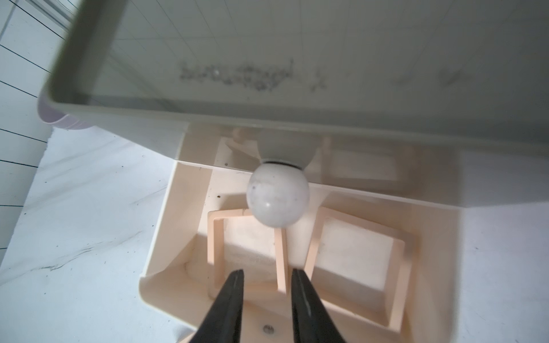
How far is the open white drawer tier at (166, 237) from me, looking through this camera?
about 0.161 metres
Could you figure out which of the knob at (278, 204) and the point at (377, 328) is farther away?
the point at (377, 328)
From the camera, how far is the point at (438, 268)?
about 0.114 metres
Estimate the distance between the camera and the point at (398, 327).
about 0.129 metres
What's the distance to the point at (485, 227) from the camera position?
about 0.205 metres
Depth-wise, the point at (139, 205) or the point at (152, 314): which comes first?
the point at (152, 314)
